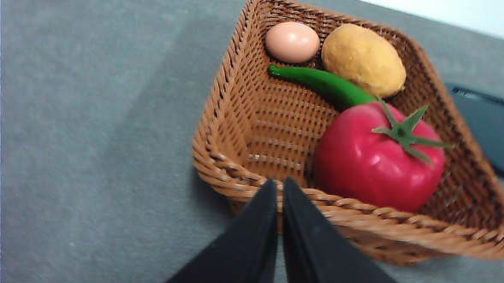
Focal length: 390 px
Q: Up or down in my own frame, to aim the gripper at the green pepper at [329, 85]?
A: down
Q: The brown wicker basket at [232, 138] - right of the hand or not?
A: no
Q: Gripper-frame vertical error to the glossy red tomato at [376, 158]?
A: down: 4.1 cm
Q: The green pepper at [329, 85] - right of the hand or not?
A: yes
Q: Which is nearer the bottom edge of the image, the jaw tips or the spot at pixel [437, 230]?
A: the spot at pixel [437, 230]
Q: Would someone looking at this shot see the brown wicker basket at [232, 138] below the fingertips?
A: no
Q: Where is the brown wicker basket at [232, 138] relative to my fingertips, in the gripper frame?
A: left: 3.3 cm, down: 4.8 cm, forward: 13.0 cm
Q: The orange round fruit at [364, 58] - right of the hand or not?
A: yes
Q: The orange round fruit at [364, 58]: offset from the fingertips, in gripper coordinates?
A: right: 7.9 cm, down: 2.5 cm, forward: 25.6 cm
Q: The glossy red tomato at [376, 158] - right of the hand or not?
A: yes
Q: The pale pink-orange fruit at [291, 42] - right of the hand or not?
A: yes
